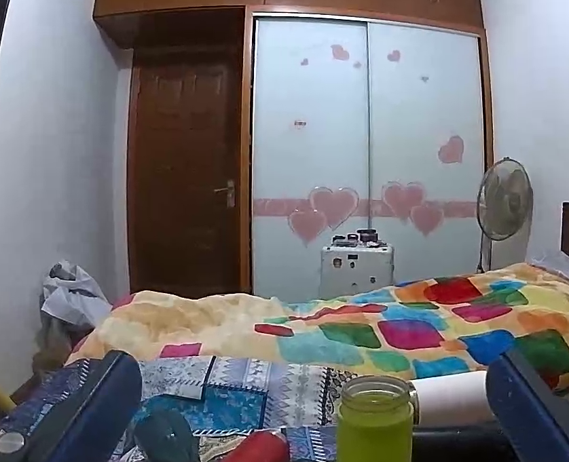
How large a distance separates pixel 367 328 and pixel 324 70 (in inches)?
69.86

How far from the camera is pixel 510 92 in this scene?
83.10 inches

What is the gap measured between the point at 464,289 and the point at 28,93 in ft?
6.562

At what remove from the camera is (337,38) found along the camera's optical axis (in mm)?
2319

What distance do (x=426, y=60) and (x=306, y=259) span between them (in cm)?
143.6

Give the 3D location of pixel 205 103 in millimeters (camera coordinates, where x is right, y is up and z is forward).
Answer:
(-581, 922, 2897)

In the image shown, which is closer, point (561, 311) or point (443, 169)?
point (561, 311)

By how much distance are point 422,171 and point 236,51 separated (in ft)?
5.246

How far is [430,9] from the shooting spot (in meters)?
2.284

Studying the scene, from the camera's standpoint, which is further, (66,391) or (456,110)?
(456,110)

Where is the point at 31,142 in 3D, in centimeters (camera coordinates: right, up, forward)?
(-120.2, 41.5, 168.3)

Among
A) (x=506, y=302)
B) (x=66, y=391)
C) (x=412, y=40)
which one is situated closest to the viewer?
(x=66, y=391)

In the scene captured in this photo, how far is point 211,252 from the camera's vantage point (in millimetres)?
2979

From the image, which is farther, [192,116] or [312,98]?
[192,116]

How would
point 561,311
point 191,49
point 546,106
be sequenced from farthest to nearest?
point 191,49, point 546,106, point 561,311

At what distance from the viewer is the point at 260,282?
2423 millimetres

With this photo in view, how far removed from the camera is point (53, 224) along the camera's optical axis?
193.7 cm

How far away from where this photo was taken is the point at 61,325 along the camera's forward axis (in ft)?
5.754

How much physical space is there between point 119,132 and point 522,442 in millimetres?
3189

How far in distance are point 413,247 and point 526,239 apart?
0.684m

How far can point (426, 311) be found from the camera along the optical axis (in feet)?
3.785

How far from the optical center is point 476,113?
7.766 feet

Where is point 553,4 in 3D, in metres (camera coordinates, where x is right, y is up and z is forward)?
(1.327, 1.159, 1.550)
